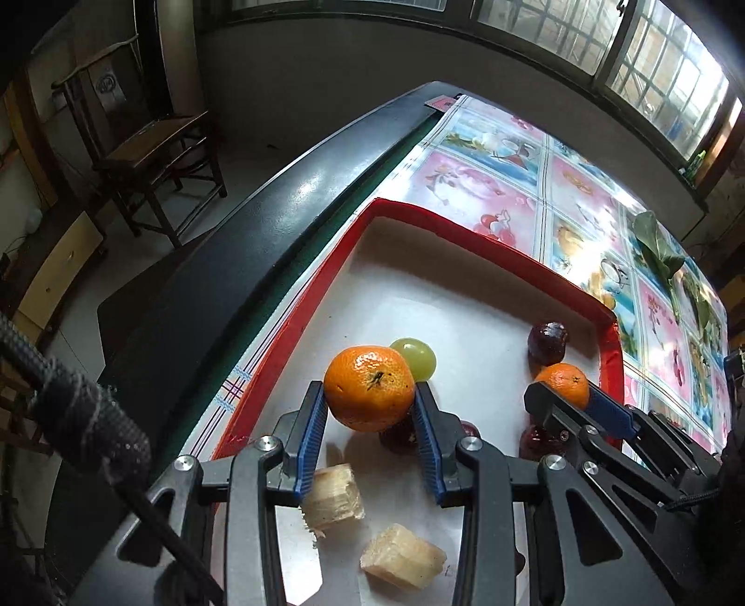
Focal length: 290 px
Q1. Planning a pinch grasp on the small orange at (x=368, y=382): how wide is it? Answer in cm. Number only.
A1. 3.6

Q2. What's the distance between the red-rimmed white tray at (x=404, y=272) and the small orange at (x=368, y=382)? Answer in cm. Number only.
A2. 9.6

